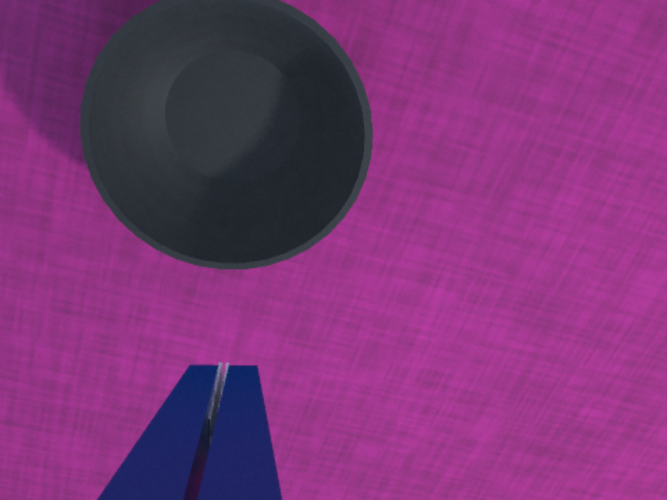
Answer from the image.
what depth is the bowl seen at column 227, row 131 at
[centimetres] 25.8 cm
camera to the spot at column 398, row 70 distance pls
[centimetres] 25.7 cm
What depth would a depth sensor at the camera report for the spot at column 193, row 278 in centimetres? 29.3 cm
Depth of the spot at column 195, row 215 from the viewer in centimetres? 26.0 cm
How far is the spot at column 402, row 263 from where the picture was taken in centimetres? 29.8 cm
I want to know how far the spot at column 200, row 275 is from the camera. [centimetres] 29.2 cm
